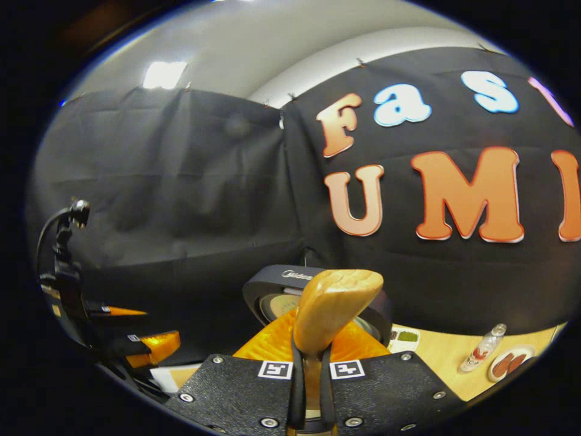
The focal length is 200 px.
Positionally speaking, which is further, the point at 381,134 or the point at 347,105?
the point at 347,105

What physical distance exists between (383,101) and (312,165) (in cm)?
50.0

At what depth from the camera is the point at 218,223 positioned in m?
0.95

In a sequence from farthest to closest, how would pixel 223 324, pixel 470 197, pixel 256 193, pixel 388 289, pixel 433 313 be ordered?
pixel 256 193 > pixel 223 324 > pixel 388 289 > pixel 433 313 > pixel 470 197

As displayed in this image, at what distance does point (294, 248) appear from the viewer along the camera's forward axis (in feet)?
3.96

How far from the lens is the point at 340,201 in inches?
31.82

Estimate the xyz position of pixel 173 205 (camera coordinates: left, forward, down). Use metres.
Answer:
(0.541, 0.777, -0.067)

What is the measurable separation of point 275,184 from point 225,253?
1.754ft

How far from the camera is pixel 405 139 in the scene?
0.53 m

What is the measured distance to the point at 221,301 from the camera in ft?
2.89

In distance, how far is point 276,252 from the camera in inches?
46.83

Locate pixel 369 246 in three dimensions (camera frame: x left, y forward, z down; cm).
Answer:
(-31.4, 72.3, 12.7)

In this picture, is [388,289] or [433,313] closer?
[433,313]

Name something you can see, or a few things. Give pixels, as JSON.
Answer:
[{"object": "small bottle", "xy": [480, 349]}, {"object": "table", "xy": [446, 357]}]

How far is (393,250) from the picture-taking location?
0.63m

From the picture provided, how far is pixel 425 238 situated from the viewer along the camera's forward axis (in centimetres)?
52.2

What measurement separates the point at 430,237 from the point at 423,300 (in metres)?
0.27

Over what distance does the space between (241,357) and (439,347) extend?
0.65 meters
